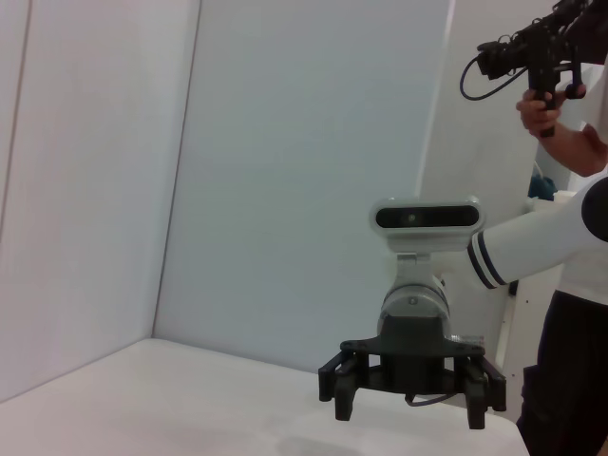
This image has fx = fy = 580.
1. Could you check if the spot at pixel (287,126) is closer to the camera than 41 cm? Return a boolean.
False
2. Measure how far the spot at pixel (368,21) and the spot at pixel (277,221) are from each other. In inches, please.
12.5 in.
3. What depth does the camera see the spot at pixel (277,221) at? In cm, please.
89.2 cm.
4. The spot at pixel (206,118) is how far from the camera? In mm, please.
886 mm.
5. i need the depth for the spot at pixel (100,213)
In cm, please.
73.1 cm.
